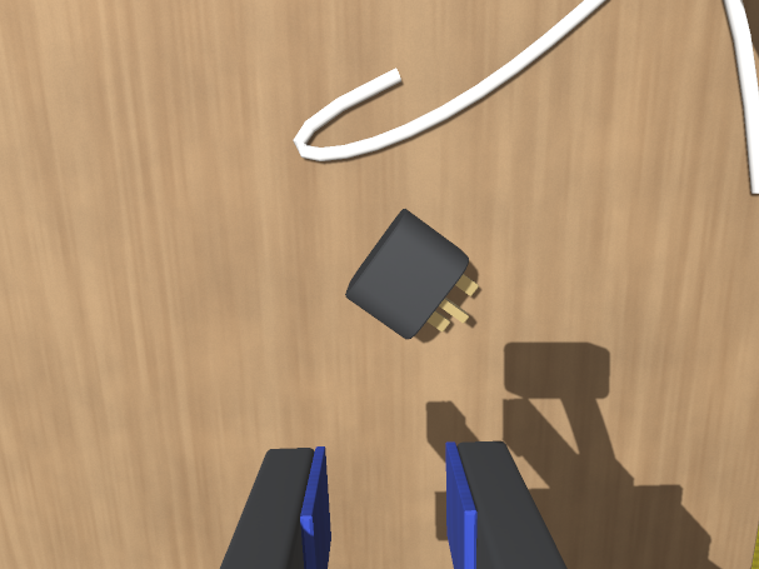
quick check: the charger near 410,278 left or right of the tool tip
right
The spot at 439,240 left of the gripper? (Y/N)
N.
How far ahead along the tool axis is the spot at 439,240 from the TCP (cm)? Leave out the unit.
12.2
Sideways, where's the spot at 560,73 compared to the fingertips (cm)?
right 8.1
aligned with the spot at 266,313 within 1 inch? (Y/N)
N.
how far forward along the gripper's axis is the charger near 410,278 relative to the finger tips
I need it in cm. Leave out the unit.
11.7
